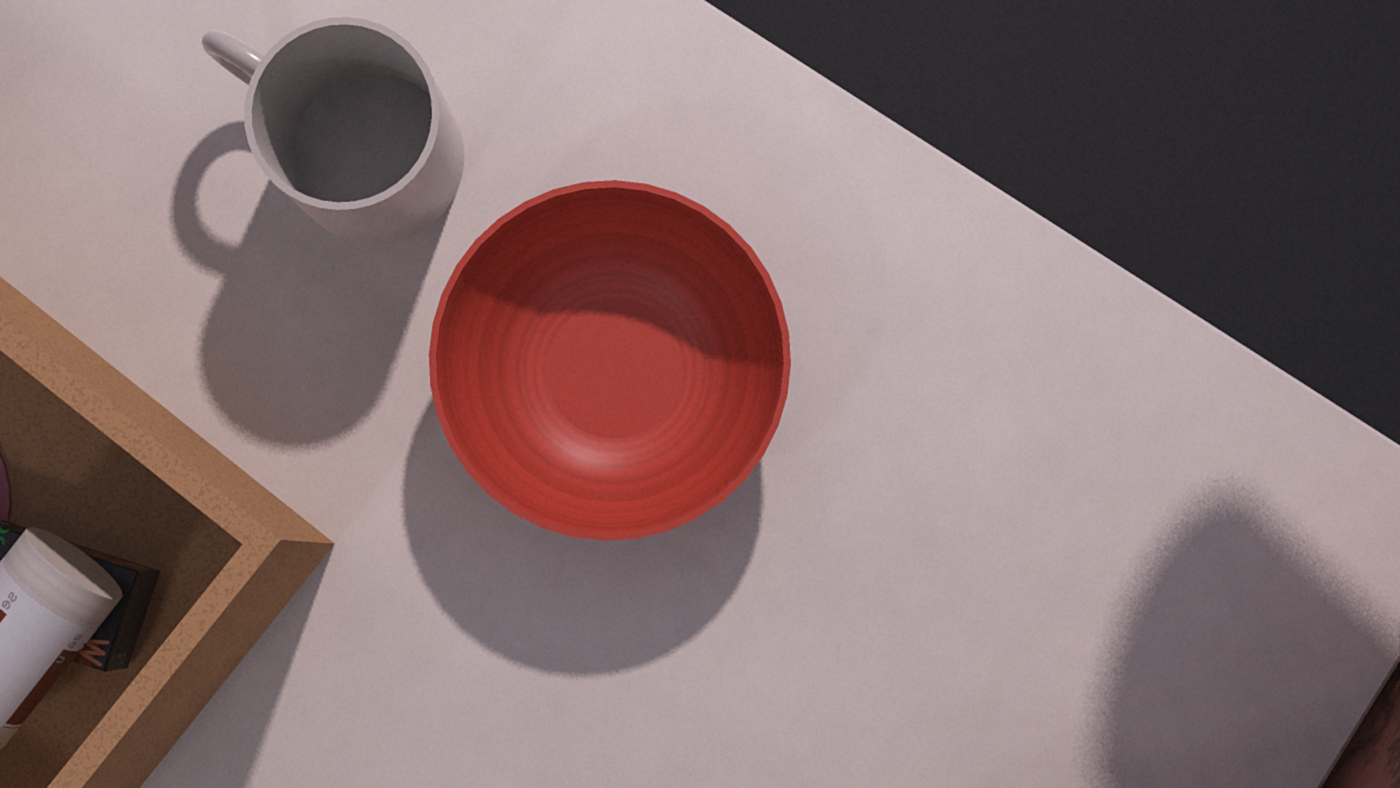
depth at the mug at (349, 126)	94 cm.
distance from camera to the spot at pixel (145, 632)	92 cm.
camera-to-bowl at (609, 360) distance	93 cm.
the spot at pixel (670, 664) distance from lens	92 cm.
